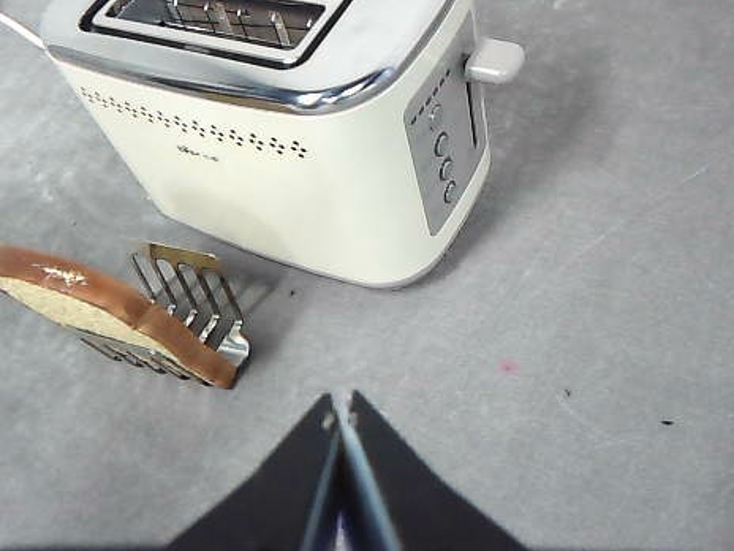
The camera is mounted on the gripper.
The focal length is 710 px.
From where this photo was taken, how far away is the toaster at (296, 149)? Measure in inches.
14.4 inches.
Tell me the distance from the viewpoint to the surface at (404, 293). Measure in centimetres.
48.0 centimetres.
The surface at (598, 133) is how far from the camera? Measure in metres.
0.523 metres.
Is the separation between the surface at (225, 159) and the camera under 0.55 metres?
Yes.
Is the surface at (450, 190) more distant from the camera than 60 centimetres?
No.
